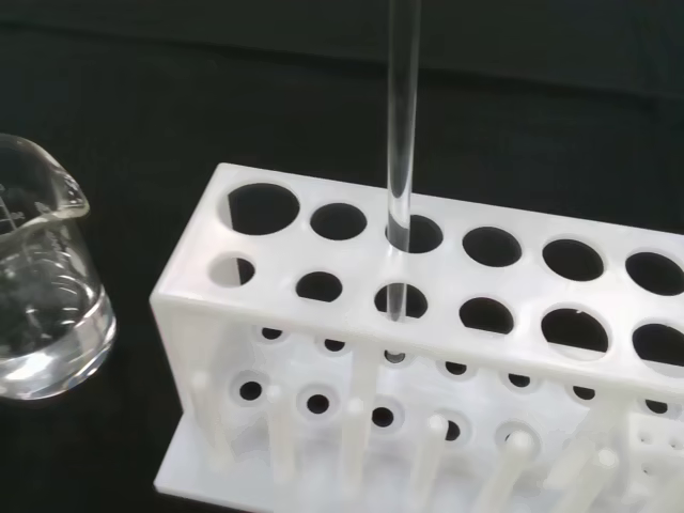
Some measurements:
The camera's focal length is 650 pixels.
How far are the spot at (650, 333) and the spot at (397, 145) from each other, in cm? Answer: They're about 19.1 centimeters apart.
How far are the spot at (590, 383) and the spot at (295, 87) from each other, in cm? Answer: They're about 30.6 centimeters apart.
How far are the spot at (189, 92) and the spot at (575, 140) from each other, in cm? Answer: They're about 25.1 centimeters apart.
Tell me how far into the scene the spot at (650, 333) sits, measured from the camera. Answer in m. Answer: Roughly 0.316 meters.
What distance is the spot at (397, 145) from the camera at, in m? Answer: The spot at (397, 145) sits about 0.195 meters away.
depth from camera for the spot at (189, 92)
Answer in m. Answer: Somewhere near 0.436 meters.
